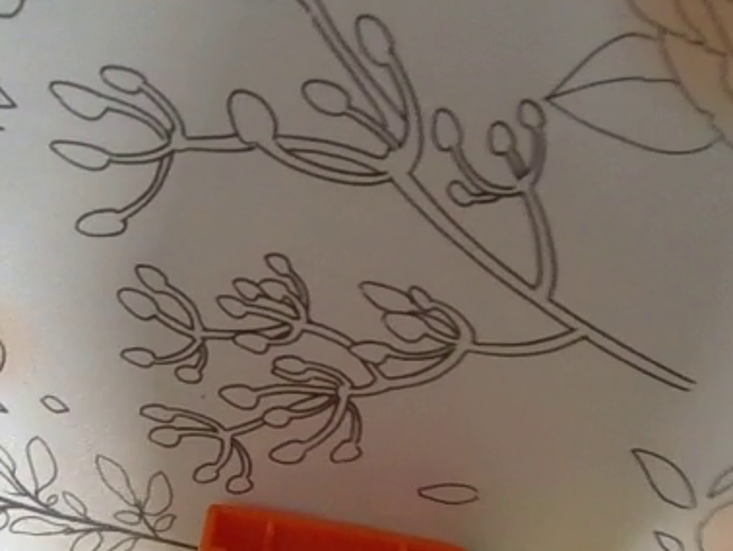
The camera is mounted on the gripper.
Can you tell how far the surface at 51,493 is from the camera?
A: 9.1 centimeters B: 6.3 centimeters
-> A
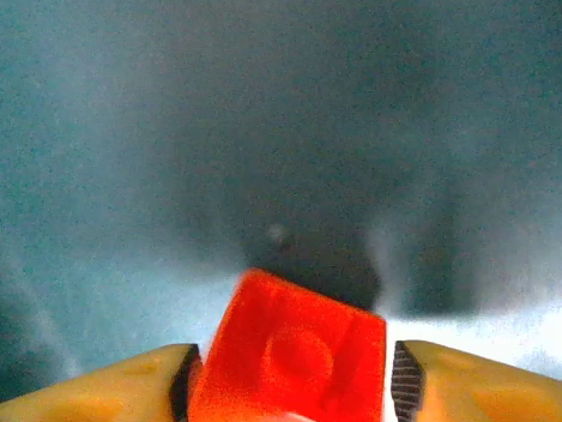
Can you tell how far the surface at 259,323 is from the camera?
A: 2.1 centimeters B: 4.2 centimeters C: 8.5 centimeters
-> C
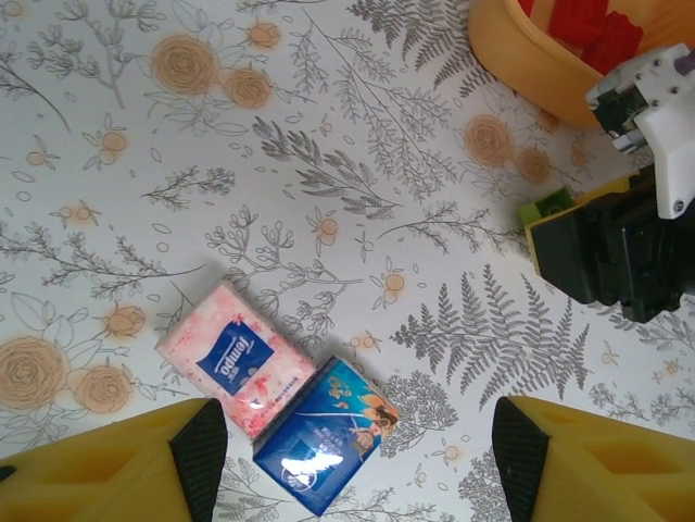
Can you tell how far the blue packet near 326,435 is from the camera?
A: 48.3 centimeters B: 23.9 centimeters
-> B
